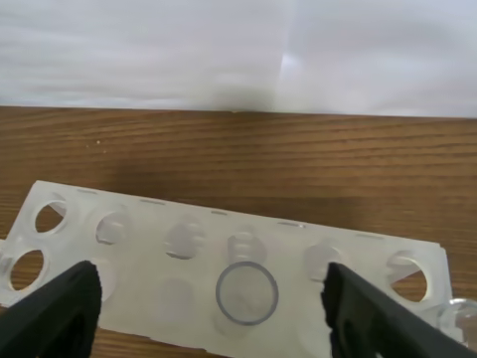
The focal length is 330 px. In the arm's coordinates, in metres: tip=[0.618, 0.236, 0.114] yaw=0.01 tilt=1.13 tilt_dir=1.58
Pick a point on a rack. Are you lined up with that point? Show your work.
Rack: pixel (142, 249)
Where the gripper would land if it went straight down: (219, 299)
Gap right in the picture ≈ -0.032 m
Gap up in the picture ≈ 0.018 m
Picture right, in the arm's axes = (cos(yaw), sin(yaw)) = (cos(0.01), sin(0.01)) = (1.000, 0.010)
Picture up, in the arm's axes = (-sin(yaw), cos(yaw)) = (-0.010, 1.000)
Move = gap right × picture right + gap up × picture up = -0.032 × (1.000, 0.010) + 0.018 × (-0.010, 1.000) = (-0.032, 0.018) m
Target = tip + move = (0.618, 0.236) + (-0.032, 0.018) = (0.586, 0.254) m
Distance to move = √((-0.032)² + 0.018²) = 0.037 m
Lined up (within 0.02 m)? 0.037 ≥ 0.02, so no
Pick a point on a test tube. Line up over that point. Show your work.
Test tube: pixel (245, 294)
Where the gripper would land if it went straight down: (219, 299)
Gap right in the picture ≈ 0.011 m
Gap up in the picture ≈ 0.002 m
Picture right, in the arm's axes = (cos(yaw), sin(yaw)) = (cos(0.01), sin(0.01)) = (1.000, 0.010)
Picture up, in the arm's axes = (-sin(yaw), cos(yaw)) = (-0.010, 1.000)
Move = gap right × picture right + gap up × picture up = 0.011 × (1.000, 0.010) + 0.002 × (-0.010, 1.000) = (0.011, 0.002) m
Target = tip + move = (0.618, 0.236) + (0.011, 0.002) = (0.629, 0.238) m
Distance to move = √(0.011² + 0.002²) = 0.011 m
Lined up to begin with (within 0.02 m)? 0.011 < 0.02, so yes
